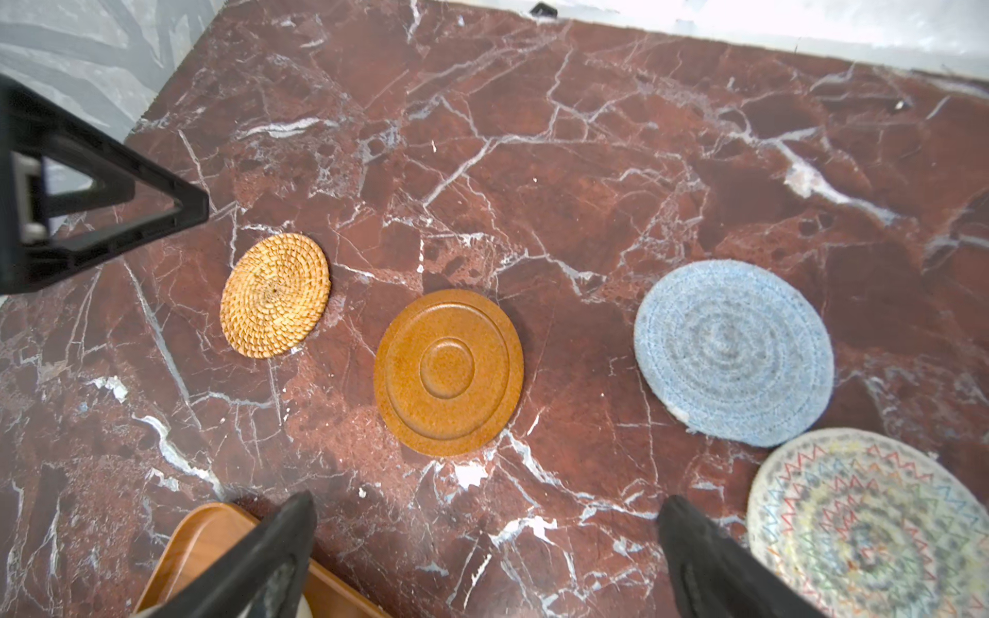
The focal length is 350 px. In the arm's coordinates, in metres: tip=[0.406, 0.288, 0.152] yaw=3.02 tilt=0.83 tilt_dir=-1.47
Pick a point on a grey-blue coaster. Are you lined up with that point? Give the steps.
Grey-blue coaster: pixel (733, 344)
Spot straight below the gripper: (529, 470)
Gap right in the image ≈ 0.129 m
Gap up in the image ≈ 0.068 m
Image right, in the arm's axes = (cos(yaw), sin(yaw)) = (cos(3.02), sin(3.02)) = (-0.993, 0.121)
Image up, in the arm's axes = (-sin(yaw), cos(yaw)) = (-0.121, -0.993)
Move = gap right × image right + gap up × image up = 0.129 × (-0.993, 0.121) + 0.068 × (-0.121, -0.993) = (-0.136, -0.052) m
Goal = tip + move = (0.406, 0.288) + (-0.136, -0.052) = (0.270, 0.236) m
Distance to move = √((-0.136)² + (-0.052)²) = 0.146 m
Lined up (within 0.02 m)? 0.146 ≥ 0.02, so no
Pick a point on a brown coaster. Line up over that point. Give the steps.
Brown coaster: pixel (448, 361)
Spot straight below the gripper: (529, 470)
Gap right in the image ≈ -0.054 m
Gap up in the image ≈ 0.067 m
Image right, in the arm's axes = (cos(yaw), sin(yaw)) = (cos(3.02), sin(3.02)) = (-0.993, 0.121)
Image up, in the arm's axes = (-sin(yaw), cos(yaw)) = (-0.121, -0.993)
Move = gap right × image right + gap up × image up = -0.054 × (-0.993, 0.121) + 0.067 × (-0.121, -0.993) = (0.046, -0.073) m
Goal = tip + move = (0.406, 0.288) + (0.046, -0.073) = (0.452, 0.215) m
Distance to move = √(0.046² + (-0.073)²) = 0.086 m
Lined up to begin with (within 0.02 m)? 0.086 ≥ 0.02, so no
